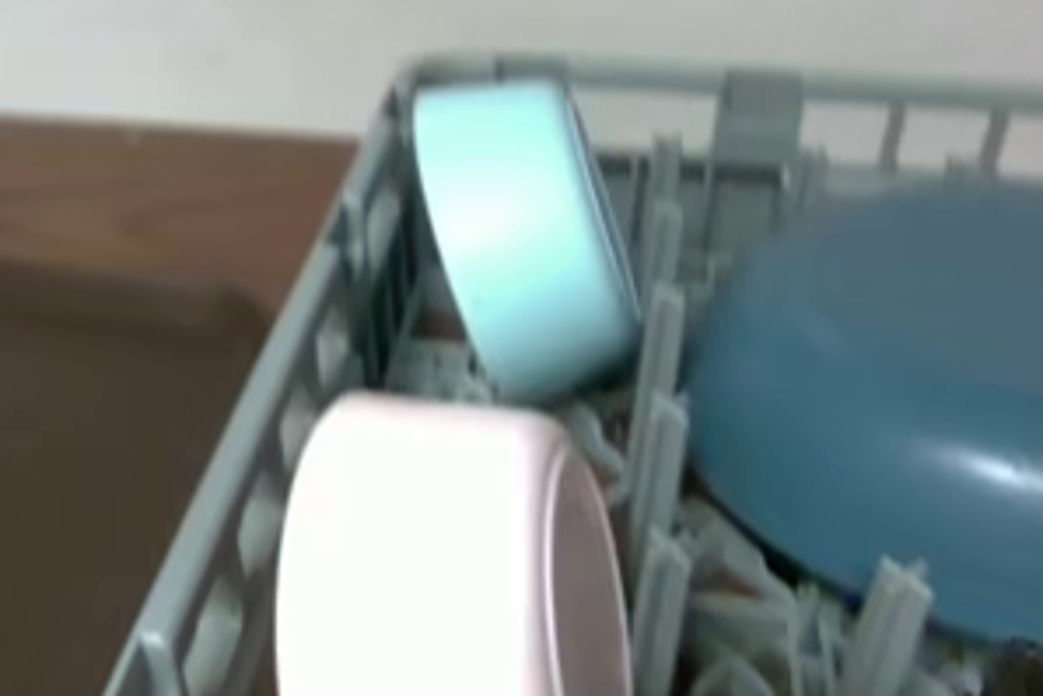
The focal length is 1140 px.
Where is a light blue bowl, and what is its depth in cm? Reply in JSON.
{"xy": [523, 222], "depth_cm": 34.8}
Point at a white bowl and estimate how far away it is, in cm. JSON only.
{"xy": [453, 617], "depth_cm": 21.0}
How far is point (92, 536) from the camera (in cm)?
39.3
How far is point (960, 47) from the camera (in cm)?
55.2
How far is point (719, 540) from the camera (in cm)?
36.2
